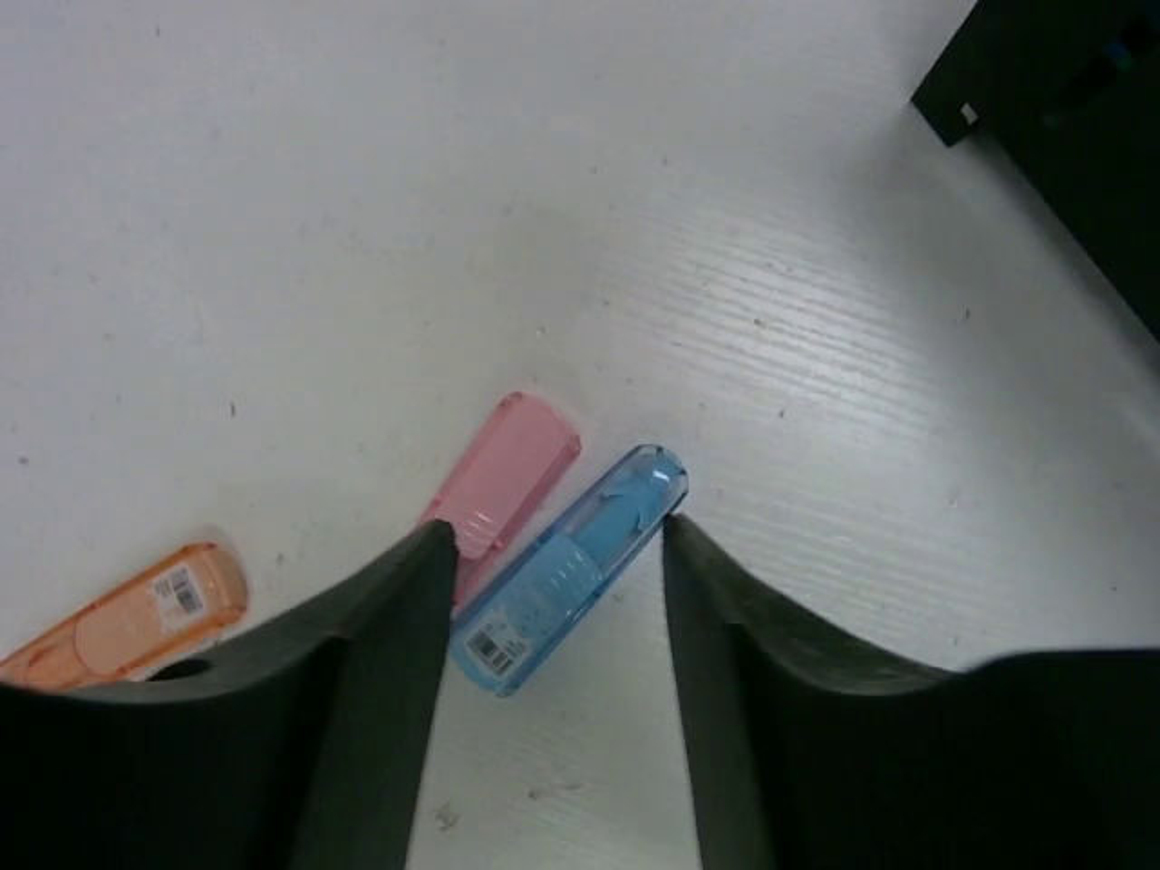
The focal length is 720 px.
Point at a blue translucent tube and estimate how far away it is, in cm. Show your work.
Location: (570, 566)
Opposite edges: (465, 673), (679, 459)
Apparent size = sqrt((679 - 465)^2 + (673 - 459)^2) = 303 px
Real size ≈ 8.6 cm
Depth = focal length * real size / apparent size = 720 * 8.6 / 303 = 20.4 cm
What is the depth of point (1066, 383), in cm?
20.4
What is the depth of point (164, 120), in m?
0.231
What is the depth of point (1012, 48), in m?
0.163
